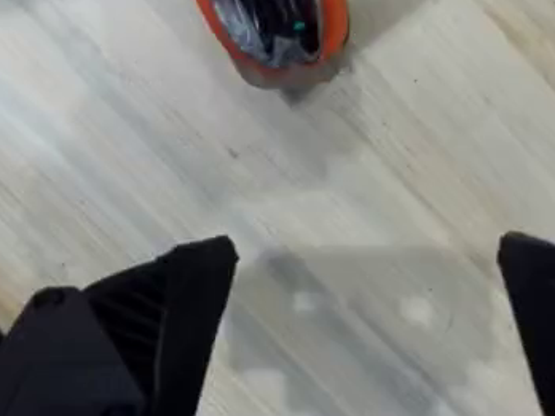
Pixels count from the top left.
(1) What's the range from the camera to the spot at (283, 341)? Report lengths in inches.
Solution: Around 17 inches
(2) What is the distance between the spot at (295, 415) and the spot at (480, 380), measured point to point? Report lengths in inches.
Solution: Around 6 inches
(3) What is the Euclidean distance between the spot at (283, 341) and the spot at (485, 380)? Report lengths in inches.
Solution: Around 6 inches
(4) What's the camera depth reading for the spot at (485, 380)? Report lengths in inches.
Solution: Around 17 inches
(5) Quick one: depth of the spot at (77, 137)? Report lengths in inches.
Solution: Around 17 inches
